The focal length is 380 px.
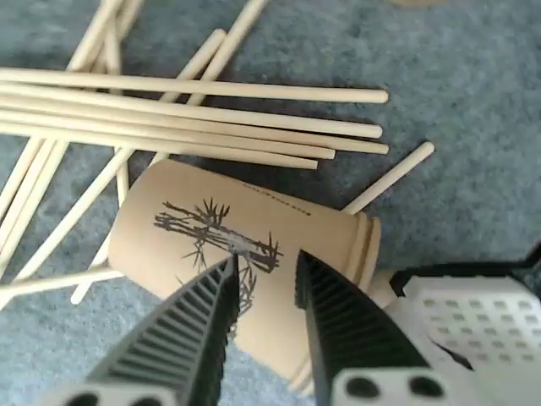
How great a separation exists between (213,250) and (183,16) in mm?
105

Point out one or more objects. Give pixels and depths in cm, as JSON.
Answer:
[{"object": "chopsticks", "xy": [212, 118], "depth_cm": 16.8}]

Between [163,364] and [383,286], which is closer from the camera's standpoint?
[163,364]

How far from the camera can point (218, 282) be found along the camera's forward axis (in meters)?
0.11

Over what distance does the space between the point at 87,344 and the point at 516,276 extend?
23.7 cm

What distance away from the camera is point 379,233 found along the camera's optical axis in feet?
0.45

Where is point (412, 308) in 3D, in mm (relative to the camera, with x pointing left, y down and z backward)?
(-72, 52, -191)

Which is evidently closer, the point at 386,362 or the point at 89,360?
the point at 386,362

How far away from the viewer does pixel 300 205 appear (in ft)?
0.48

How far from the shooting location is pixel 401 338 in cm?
9.0

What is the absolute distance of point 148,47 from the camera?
6.79 inches

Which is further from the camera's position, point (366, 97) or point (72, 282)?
point (72, 282)

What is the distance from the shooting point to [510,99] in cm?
16.5

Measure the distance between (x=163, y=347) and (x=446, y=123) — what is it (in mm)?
149

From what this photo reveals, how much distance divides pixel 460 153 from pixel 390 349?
4.71 inches

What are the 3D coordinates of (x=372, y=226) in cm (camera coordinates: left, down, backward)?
(-3.8, 0.8, -13.9)

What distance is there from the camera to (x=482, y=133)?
0.560 feet

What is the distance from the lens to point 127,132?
17.0 centimetres
